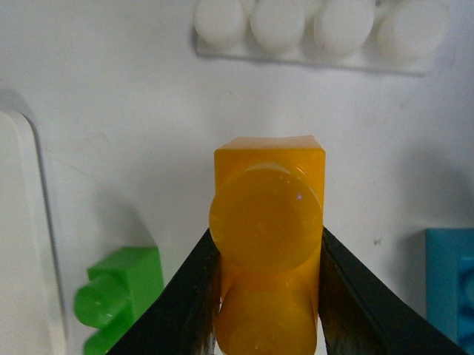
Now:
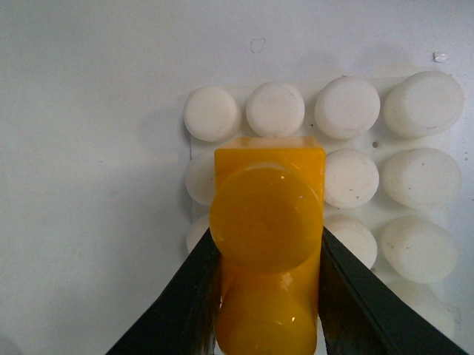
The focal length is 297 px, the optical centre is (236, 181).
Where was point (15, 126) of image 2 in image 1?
out of view
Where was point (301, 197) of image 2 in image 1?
moved
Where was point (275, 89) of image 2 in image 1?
out of view
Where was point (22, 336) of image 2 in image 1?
[30, 97]
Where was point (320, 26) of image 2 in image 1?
out of view
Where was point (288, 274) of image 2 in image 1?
moved
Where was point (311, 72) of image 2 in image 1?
out of view
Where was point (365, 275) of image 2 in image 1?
on the gripper
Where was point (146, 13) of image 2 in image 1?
out of view
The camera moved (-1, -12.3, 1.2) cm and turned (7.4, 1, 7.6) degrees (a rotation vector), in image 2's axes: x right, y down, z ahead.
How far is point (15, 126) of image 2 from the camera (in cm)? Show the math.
In image 1: out of view, so can't triangulate
Estimated depth ≈ 19.3 cm
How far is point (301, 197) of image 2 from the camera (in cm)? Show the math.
In image 1: it moved, so can't triangulate
Estimated depth ≈ 6.8 cm
